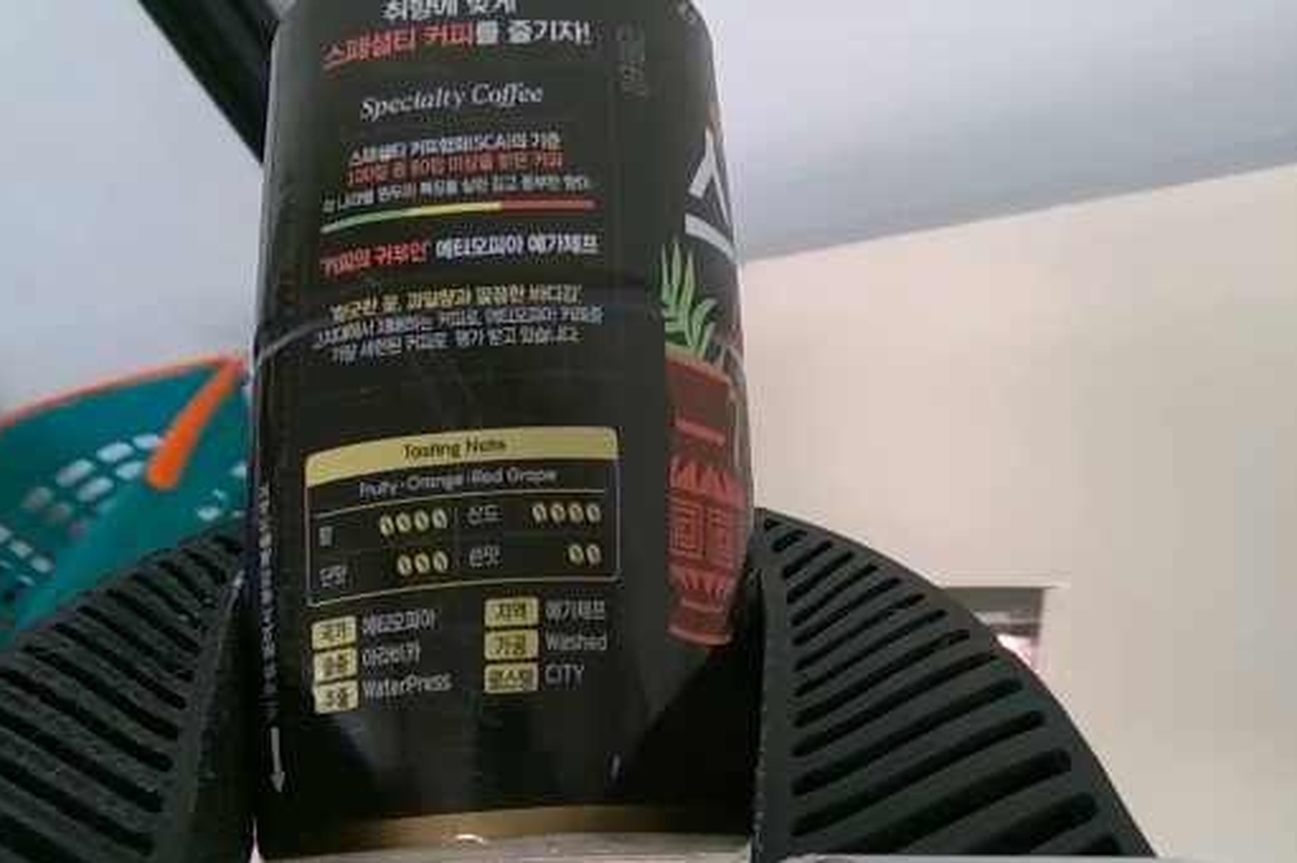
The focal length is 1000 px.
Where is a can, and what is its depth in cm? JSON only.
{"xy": [501, 470], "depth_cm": 9.7}
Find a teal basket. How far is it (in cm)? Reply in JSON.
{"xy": [95, 478], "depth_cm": 73.0}
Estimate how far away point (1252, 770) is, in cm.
25.2
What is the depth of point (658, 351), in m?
0.102
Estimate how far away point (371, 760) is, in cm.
9.4
